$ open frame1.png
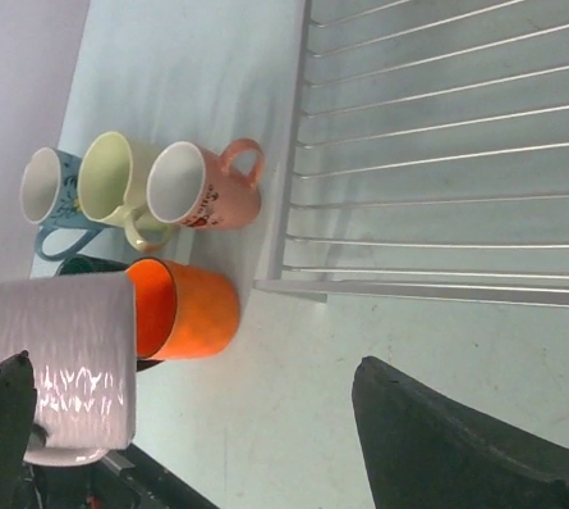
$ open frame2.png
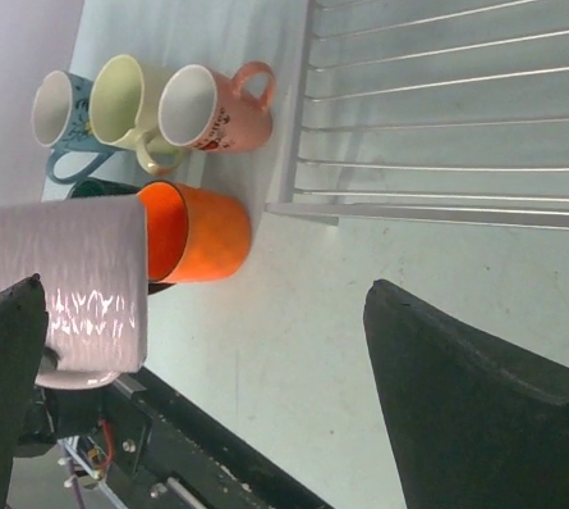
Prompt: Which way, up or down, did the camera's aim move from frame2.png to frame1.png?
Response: up

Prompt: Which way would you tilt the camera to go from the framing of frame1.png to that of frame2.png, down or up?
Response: down

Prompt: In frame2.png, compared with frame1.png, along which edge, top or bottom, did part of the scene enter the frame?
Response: bottom

